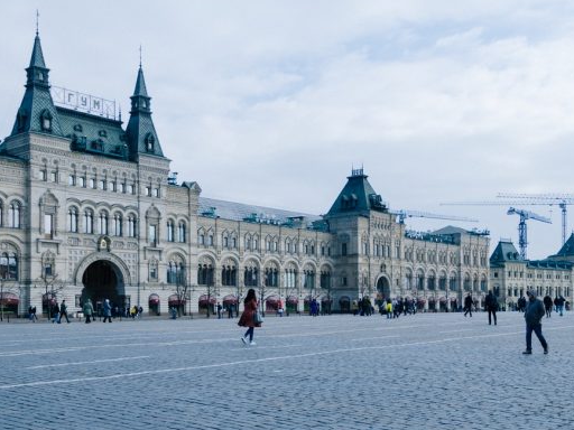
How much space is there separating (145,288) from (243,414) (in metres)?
63.1

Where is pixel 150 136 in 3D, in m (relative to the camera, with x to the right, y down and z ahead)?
(-13.74, -7.97, 74.15)

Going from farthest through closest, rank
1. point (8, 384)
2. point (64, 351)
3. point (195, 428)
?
1. point (64, 351)
2. point (8, 384)
3. point (195, 428)

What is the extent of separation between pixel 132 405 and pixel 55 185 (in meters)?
56.8

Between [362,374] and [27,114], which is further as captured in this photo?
[27,114]

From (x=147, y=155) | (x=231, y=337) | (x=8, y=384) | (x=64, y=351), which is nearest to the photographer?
(x=8, y=384)

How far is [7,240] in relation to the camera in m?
61.5

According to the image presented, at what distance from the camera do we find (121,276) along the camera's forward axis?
6998 cm

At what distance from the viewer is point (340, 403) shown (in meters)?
10.8

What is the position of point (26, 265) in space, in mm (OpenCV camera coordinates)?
(-21971, 4328, 62095)

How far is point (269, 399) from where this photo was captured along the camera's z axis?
37.1 ft

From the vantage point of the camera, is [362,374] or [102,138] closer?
[362,374]

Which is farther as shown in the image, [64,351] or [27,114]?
[27,114]

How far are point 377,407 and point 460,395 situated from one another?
1870 millimetres

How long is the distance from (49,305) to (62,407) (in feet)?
171

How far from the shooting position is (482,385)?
42.1ft

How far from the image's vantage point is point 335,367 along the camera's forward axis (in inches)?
627

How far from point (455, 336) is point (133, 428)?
21766 millimetres

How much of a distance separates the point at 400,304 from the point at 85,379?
2054 inches

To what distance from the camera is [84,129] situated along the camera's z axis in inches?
2742

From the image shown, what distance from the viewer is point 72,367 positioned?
16.1 metres

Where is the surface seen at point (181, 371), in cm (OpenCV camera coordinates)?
(-222, 328, 1521)

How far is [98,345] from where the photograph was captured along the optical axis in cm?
2385
